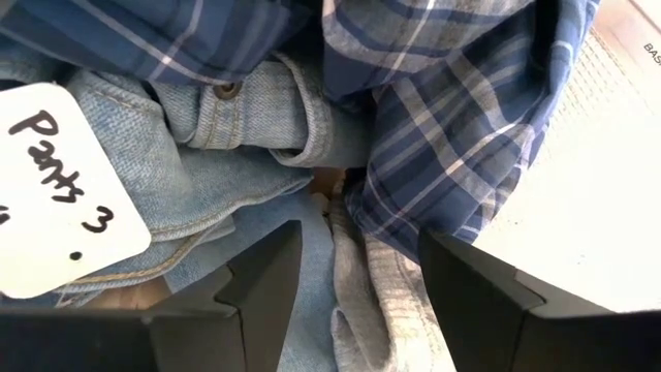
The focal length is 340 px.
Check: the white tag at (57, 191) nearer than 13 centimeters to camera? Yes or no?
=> Yes.
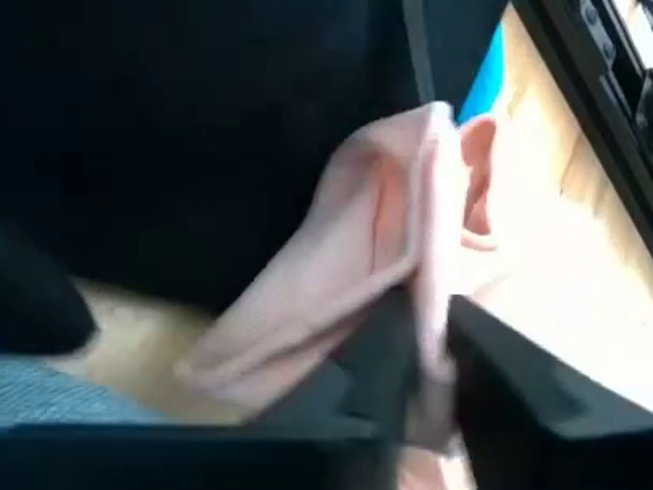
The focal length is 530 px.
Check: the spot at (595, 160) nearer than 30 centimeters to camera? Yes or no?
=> Yes.
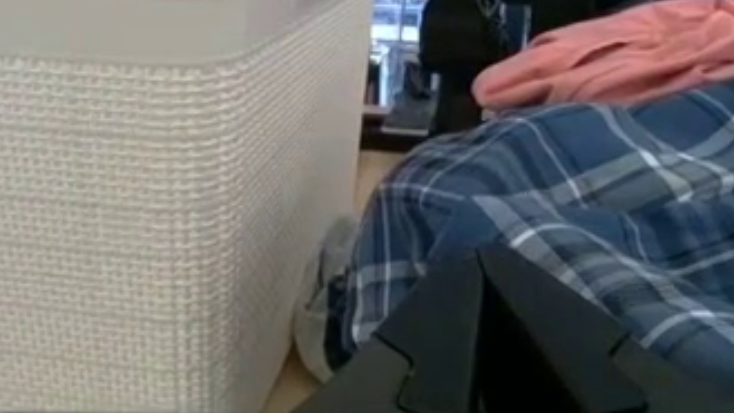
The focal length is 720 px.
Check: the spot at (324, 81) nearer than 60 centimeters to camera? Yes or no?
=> Yes.
